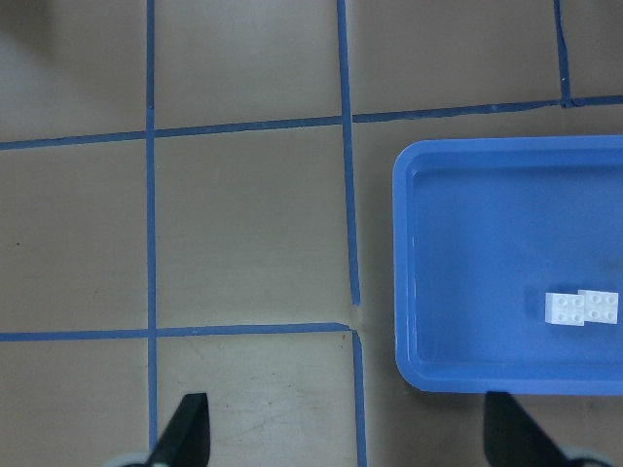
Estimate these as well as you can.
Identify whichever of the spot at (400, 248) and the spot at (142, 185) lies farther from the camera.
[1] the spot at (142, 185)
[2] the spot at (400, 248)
1
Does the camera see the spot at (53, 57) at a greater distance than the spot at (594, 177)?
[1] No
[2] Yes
2
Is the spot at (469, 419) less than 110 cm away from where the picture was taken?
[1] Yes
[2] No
1
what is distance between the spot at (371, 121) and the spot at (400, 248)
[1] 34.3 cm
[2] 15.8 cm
2
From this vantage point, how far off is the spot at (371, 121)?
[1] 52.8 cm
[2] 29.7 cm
1
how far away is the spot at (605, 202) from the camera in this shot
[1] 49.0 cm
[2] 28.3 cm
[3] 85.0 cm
1
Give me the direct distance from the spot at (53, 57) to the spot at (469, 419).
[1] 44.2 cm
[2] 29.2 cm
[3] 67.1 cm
3
